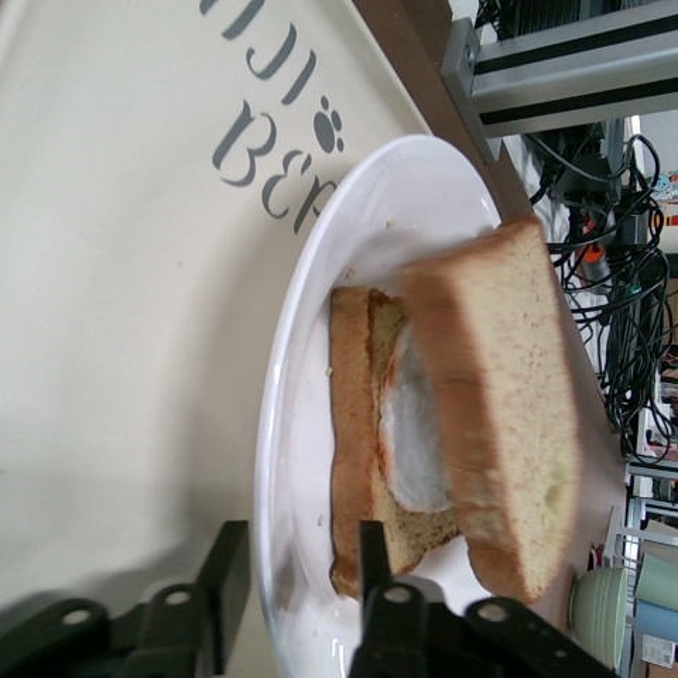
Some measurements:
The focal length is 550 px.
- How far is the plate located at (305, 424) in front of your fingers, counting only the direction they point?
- In the pointing direction, the distance still to close between the jaws and the plate located at (305, 424) is 3.1 cm.
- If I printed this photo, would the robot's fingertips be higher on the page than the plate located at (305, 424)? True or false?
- False.
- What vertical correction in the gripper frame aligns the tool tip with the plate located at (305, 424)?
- In the gripper frame, the vertical correction needed to align with the plate located at (305, 424) is 3.2 cm up.
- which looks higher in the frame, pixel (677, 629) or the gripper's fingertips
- The gripper's fingertips are higher in the frame.
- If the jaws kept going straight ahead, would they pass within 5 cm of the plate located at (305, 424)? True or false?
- True.
